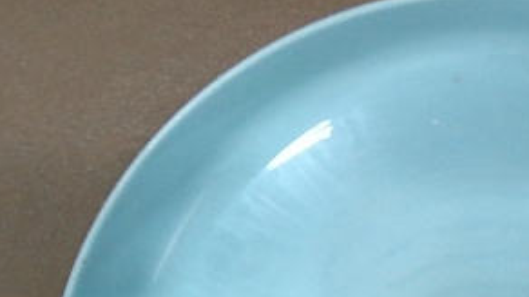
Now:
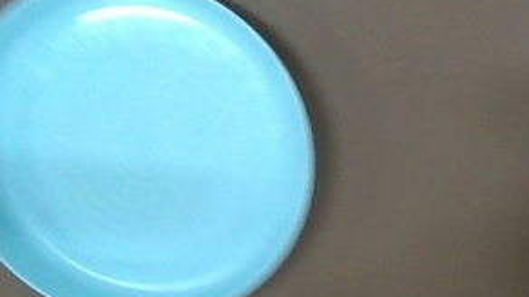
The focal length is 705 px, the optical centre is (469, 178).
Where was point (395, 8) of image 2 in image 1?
out of view
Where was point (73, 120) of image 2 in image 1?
out of view
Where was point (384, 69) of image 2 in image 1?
out of view
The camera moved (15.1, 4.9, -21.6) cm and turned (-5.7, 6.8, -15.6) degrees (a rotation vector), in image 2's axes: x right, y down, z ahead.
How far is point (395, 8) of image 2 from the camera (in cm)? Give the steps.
In image 1: out of view, so can't triangulate
Depth: about 37.5 cm
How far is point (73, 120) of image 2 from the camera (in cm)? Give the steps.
In image 1: out of view, so can't triangulate
Depth: about 37.0 cm
